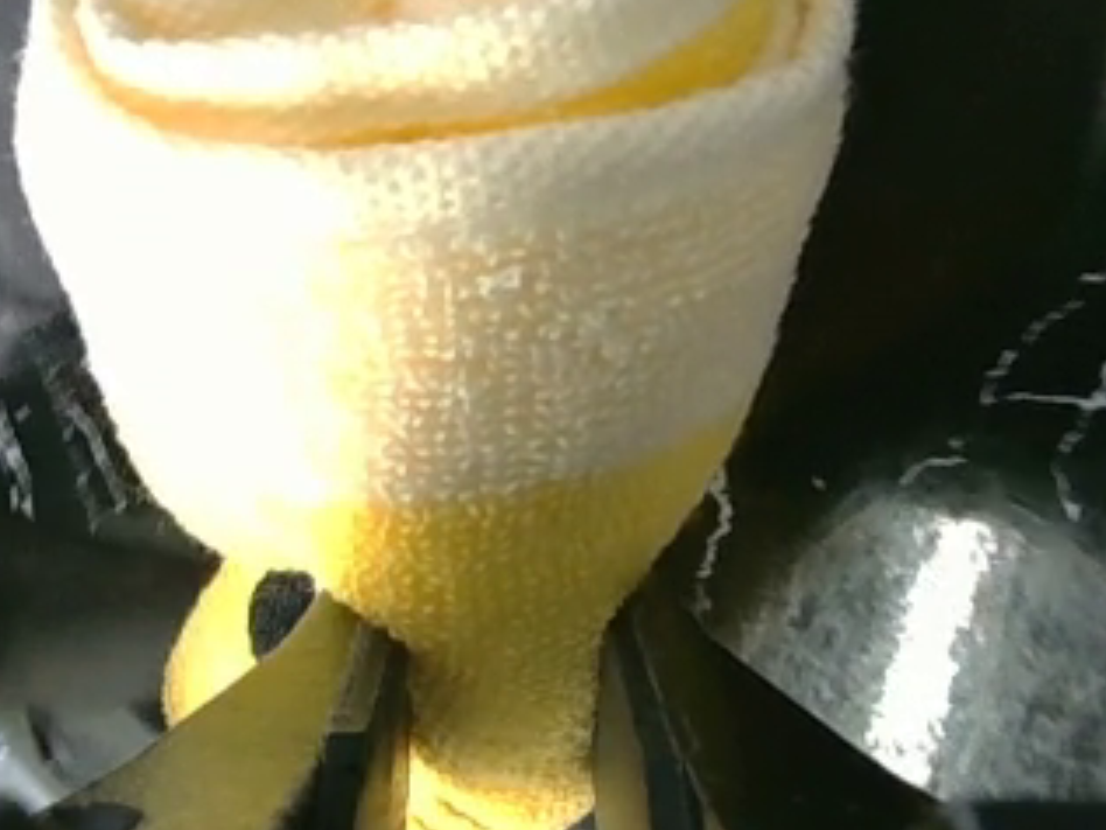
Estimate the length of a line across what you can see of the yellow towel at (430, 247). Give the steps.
Real size ≈ 5.6 cm
Opposite edges: (24, 84), (758, 378)
Apparent size = √((758 − 24)² + (378 − 84)²) = 791 px
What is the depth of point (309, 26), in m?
0.091
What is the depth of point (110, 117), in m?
0.086
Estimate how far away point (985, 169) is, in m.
0.111
